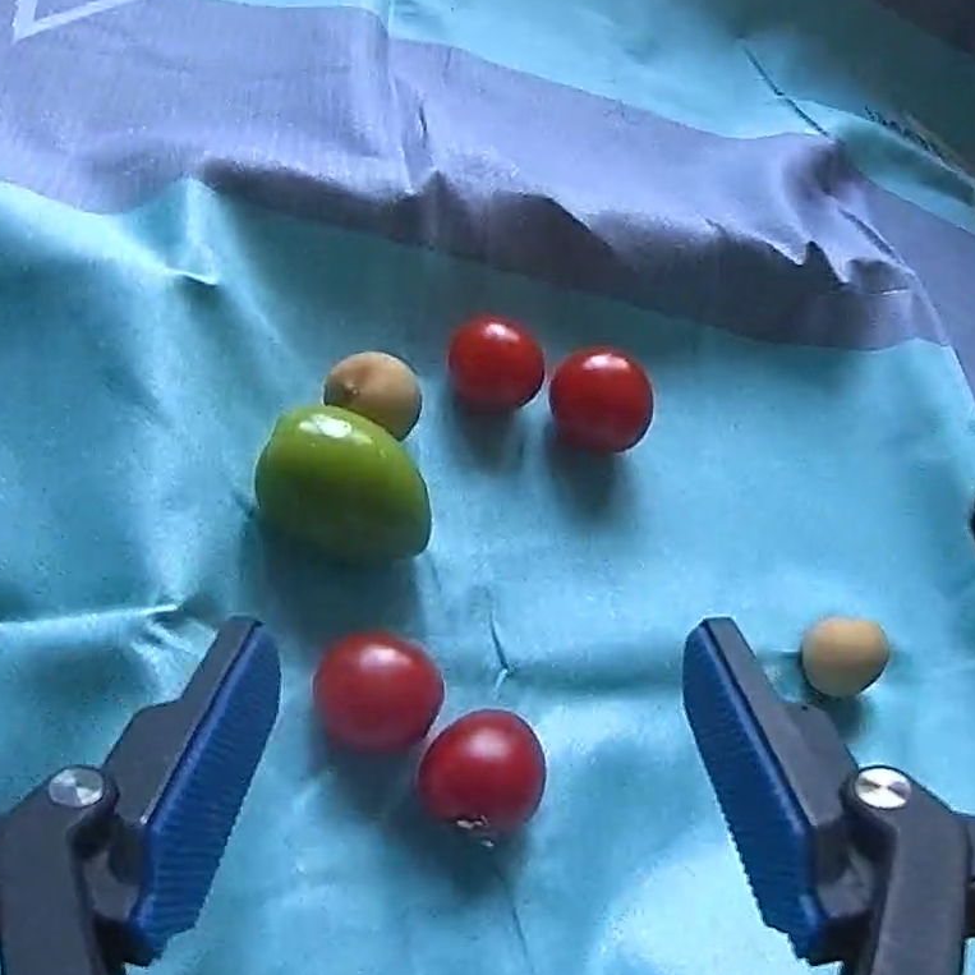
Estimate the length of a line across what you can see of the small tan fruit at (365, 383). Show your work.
Real span ~ 2.6 cm
Opposite edges: (333, 367), (421, 410)
Span in the image = sqrt((421 - 333)**2 + (410 - 367)**2) = 98 px
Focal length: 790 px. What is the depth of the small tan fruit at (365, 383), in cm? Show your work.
Distance from the camera = focal length * real span / span in the image = 790 * 2.6 / 98 = 21.0 cm
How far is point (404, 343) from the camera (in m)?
0.230
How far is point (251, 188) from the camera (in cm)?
21.1
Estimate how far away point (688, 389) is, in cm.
26.8
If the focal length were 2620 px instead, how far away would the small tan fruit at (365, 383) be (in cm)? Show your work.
Distance from the camera = focal length * real span / span in the image = 2620 * 2.6 / 98 = 69.5 cm
